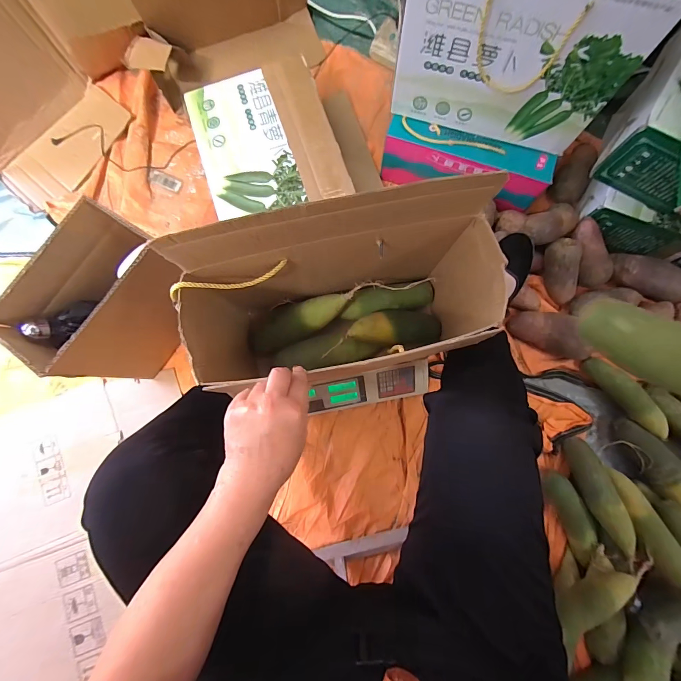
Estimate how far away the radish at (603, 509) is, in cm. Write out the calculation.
Edges: (570, 436), (633, 562)
True size ≈ 26.3 cm
Size in pixels = sqrt((633 - 570)^2 + (562 - 436)^2) = 141 px
Focal length ≈ 340 px
Depth = focal length * true size / size in pixels = 340 * 26.3 / 141 = 63.4 cm
